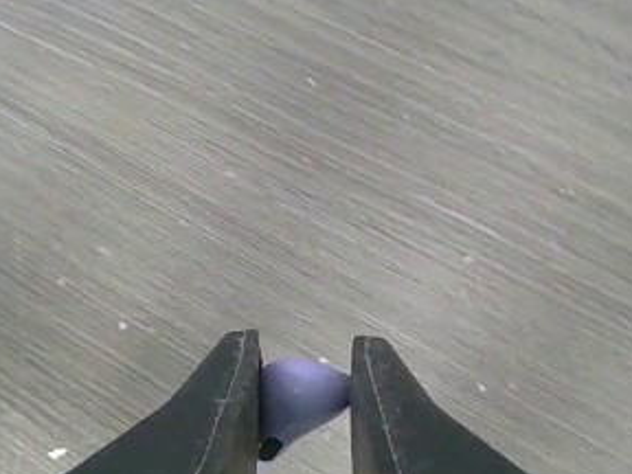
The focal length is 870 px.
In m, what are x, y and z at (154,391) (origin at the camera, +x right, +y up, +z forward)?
(-0.066, -0.063, 0.350)

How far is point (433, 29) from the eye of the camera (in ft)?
1.217

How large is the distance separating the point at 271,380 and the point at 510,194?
0.223 metres

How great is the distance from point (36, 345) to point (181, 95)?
0.408 ft

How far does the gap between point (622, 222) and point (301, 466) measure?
0.517 feet

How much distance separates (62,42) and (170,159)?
0.264 ft

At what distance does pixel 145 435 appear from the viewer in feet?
0.322

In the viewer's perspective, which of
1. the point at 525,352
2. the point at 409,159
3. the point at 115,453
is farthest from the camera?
the point at 409,159

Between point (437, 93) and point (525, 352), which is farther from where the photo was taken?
point (437, 93)

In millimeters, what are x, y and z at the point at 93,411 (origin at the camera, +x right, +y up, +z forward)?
(-91, -72, 352)

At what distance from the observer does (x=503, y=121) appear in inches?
14.02

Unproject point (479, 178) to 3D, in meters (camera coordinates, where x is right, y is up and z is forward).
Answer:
(0.067, 0.024, 0.352)

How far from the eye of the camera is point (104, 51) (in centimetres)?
39.3

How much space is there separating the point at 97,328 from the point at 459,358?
0.492ft

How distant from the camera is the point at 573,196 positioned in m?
0.344

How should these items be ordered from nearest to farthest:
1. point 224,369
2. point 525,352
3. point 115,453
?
point 115,453 < point 224,369 < point 525,352

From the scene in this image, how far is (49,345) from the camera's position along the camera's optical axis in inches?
14.26

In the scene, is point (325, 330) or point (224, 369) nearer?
point (224, 369)

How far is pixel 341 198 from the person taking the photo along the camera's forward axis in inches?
14.12

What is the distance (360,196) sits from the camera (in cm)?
35.8

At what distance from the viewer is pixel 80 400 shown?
0.354 meters

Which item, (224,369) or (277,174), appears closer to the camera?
(224,369)

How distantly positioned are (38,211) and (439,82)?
0.599 ft
